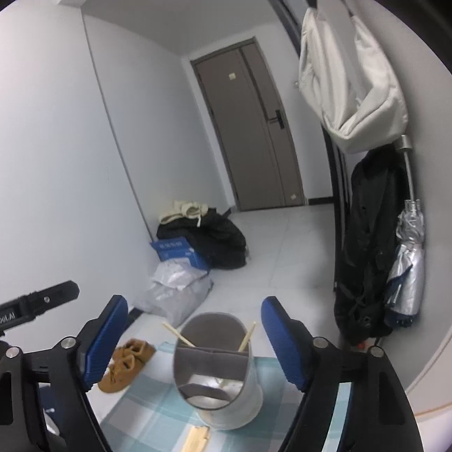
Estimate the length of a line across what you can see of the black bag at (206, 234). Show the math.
True size ≈ 51.8 cm
Endpoints: (178, 219), (245, 255)
Apparent size = sqrt((245 - 178)^2 + (255 - 219)^2) = 76 px
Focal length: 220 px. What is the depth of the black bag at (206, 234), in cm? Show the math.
Depth = focal length * true size / apparent size = 220 * 51.8 / 76 = 149.9 cm
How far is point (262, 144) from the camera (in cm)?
214.3
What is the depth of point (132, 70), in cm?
130.5
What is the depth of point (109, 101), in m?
1.147
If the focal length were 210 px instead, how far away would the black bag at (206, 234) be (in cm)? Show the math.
Depth = focal length * true size / apparent size = 210 * 51.8 / 76 = 143.1 cm
